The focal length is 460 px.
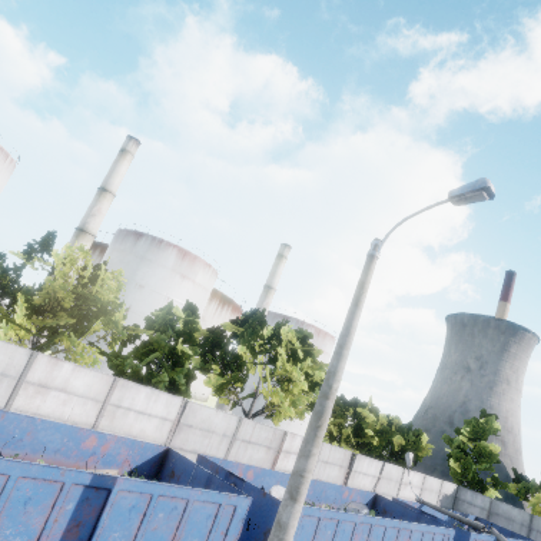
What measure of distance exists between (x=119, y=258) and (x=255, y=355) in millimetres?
32015

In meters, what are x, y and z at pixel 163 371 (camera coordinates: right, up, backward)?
(-5.48, -5.39, -24.39)

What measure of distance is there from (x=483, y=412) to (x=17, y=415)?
124 feet

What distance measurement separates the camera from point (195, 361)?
3010cm

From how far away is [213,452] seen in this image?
19.5m

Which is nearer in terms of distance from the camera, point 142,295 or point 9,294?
point 9,294

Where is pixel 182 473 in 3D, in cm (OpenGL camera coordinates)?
(-263, -626, -1411)

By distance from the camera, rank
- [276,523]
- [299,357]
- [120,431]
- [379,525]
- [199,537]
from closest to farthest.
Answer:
1. [276,523]
2. [199,537]
3. [379,525]
4. [120,431]
5. [299,357]

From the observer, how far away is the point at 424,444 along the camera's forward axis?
35.4 metres

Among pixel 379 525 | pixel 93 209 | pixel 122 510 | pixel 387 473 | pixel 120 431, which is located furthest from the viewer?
pixel 93 209

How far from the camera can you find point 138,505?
9.88 meters

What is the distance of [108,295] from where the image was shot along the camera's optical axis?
18911 mm

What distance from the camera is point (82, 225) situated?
154ft

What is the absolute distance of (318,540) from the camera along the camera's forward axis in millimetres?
13685

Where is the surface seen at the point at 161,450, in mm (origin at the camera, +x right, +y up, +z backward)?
(-3467, -5858, -14936)

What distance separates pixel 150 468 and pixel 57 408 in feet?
12.2

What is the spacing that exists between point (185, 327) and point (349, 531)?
13027 millimetres

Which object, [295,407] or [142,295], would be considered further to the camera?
[142,295]

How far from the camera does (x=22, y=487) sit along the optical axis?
844 centimetres

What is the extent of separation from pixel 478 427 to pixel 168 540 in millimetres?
34543

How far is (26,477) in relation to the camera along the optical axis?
8444mm

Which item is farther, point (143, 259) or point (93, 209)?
point (143, 259)

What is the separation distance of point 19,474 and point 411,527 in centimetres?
1470
